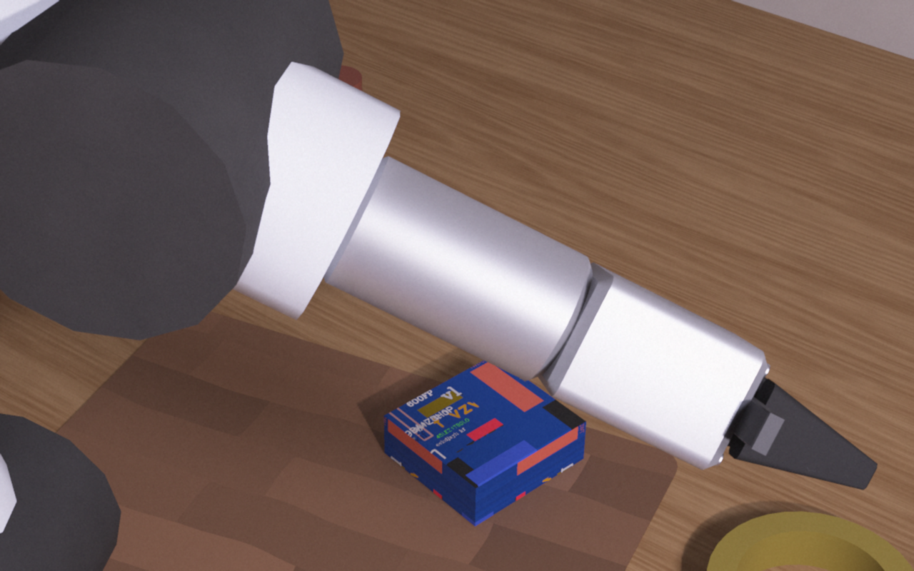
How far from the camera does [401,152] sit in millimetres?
1171

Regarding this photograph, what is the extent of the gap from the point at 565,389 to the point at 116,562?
400 mm

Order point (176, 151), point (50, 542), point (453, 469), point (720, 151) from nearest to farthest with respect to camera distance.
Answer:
point (176, 151) → point (50, 542) → point (453, 469) → point (720, 151)

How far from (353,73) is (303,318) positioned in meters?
0.16

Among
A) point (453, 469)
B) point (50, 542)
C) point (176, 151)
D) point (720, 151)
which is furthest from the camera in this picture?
point (720, 151)

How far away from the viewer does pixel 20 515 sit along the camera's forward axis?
68.1 centimetres

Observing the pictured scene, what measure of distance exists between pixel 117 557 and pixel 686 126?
1.781 ft

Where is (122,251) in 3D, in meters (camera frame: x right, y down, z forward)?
(-0.099, -0.010, 0.501)

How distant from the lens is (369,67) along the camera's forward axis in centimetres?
126.6

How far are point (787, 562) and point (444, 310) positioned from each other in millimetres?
394

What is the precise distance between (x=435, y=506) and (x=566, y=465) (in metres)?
0.08

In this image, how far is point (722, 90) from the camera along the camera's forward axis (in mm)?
1244

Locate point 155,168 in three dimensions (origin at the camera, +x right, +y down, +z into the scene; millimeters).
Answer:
(-86, -33, 480)

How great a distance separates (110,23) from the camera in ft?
1.59

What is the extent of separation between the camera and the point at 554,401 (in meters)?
0.92

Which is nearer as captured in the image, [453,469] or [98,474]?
[98,474]

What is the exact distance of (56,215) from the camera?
0.50 meters

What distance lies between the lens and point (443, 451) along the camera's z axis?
0.88 m

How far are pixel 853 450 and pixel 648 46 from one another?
0.78 meters

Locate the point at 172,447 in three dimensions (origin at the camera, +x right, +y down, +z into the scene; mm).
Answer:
(-156, 89, 925)

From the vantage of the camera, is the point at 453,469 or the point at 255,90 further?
the point at 453,469

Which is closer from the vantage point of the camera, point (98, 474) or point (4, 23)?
point (4, 23)

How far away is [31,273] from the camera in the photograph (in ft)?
1.69
